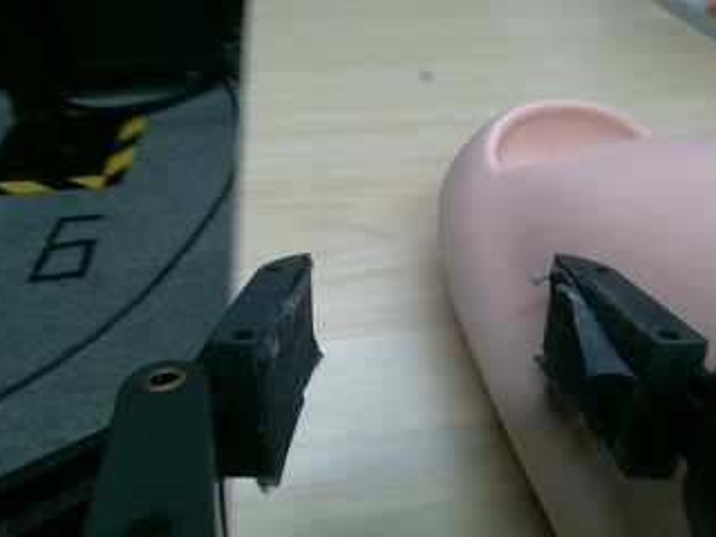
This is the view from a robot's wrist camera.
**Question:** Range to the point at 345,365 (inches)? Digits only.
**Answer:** 6.2

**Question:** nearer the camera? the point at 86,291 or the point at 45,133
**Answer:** point at 86,291

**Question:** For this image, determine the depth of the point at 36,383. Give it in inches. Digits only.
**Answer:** 35.6

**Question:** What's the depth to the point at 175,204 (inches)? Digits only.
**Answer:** 48.9

